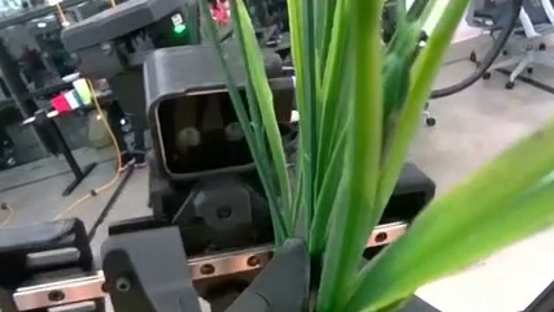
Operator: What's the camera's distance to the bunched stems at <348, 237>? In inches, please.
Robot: 3.2in.
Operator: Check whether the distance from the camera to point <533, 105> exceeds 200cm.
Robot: Yes.
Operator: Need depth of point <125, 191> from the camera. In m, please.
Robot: 3.711m.
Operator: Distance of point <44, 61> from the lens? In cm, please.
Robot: 434.7cm.
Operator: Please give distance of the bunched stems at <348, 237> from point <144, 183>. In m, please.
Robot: 3.862m.
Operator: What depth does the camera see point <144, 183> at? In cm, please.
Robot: 374.6cm.
